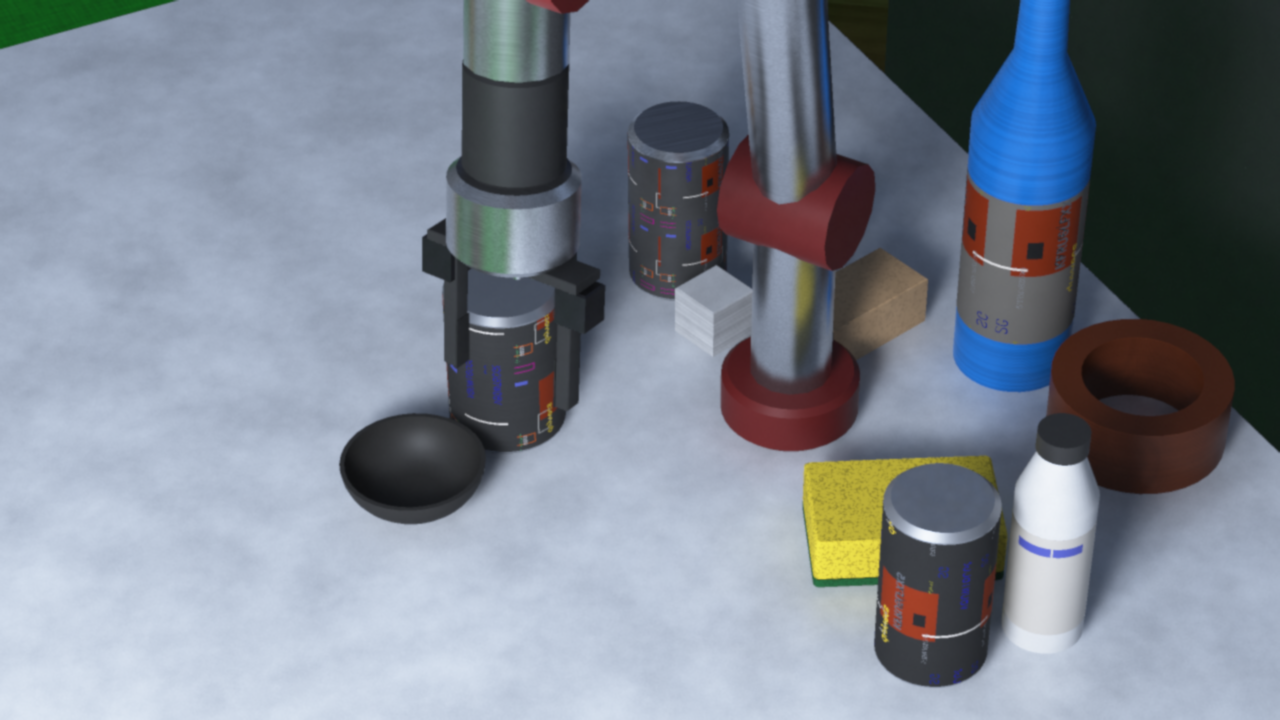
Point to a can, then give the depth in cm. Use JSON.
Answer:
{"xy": [507, 365], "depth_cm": 183.3}

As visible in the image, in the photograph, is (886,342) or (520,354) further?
(886,342)

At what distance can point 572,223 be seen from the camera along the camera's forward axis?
1.472 metres

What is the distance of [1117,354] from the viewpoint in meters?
1.902

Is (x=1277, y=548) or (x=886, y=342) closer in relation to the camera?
(x=1277, y=548)

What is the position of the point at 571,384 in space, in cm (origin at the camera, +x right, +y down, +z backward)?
(-3.5, 1.2, -151.1)

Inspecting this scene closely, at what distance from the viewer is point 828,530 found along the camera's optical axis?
1.776 metres

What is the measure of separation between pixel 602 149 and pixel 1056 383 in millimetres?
429

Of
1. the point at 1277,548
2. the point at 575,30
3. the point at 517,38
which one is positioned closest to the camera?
the point at 517,38

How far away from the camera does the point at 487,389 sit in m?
1.847

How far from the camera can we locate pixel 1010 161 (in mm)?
1816

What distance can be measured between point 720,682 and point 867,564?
0.394 feet

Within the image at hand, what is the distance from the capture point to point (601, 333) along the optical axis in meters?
1.976

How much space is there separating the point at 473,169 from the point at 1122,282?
1.099 meters

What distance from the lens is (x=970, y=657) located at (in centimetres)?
171.4

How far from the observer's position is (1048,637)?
68.47 inches

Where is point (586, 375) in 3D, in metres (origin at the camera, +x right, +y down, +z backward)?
(-0.035, 0.010, -1.943)

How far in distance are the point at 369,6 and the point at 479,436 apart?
524 millimetres
